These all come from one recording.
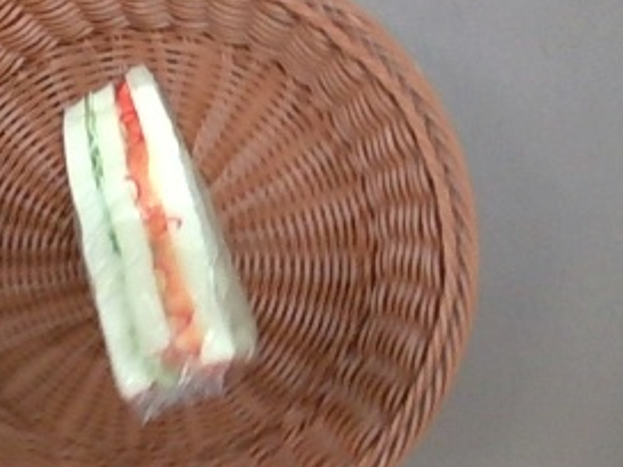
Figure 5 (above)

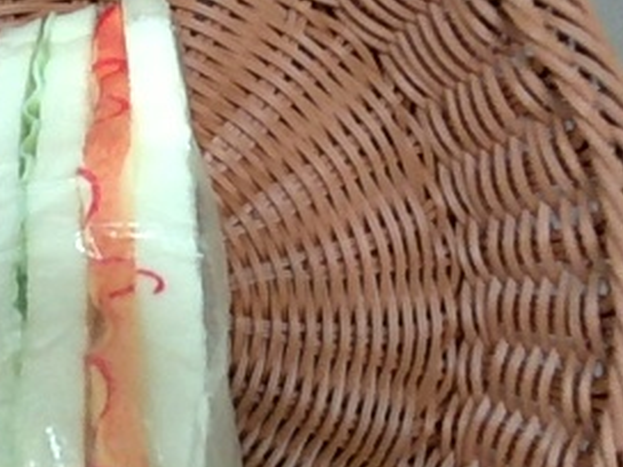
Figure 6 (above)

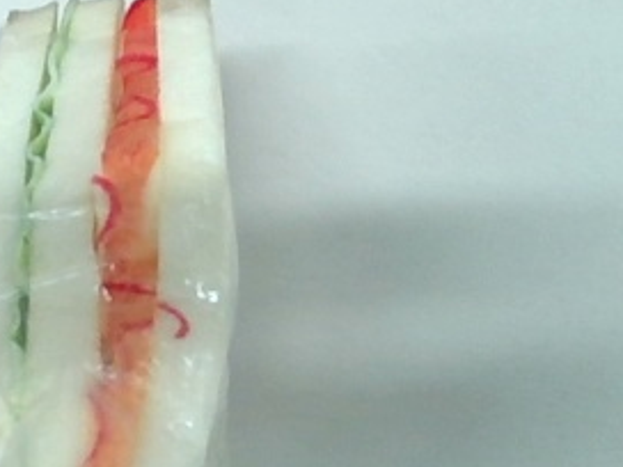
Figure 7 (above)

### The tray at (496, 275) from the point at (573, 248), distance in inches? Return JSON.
{"result_in": 1.1}

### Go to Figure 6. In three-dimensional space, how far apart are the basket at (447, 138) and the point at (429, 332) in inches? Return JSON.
{"result_in": 2.2}

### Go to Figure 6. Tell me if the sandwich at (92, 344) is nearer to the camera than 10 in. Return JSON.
{"result": true}

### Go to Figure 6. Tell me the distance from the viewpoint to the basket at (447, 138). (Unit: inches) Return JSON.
{"result_in": 10.0}

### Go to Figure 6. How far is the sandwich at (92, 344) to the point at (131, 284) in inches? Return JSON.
{"result_in": 0.5}

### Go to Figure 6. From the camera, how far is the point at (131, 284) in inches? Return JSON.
{"result_in": 6.4}

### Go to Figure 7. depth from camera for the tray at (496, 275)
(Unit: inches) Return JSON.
{"result_in": 11.9}

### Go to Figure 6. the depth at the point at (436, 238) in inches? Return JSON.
{"result_in": 10.5}

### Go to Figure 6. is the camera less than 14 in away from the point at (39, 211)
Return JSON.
{"result": true}

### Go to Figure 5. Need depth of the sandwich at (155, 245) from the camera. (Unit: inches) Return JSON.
{"result_in": 13.5}

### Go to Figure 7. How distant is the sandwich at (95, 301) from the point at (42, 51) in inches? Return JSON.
{"result_in": 2.7}

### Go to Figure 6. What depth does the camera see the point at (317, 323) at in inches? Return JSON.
{"result_in": 10.2}

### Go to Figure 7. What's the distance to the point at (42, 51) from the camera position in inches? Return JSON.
{"result_in": 7.1}

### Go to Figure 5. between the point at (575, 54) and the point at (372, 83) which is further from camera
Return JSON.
{"result": "point at (575, 54)"}

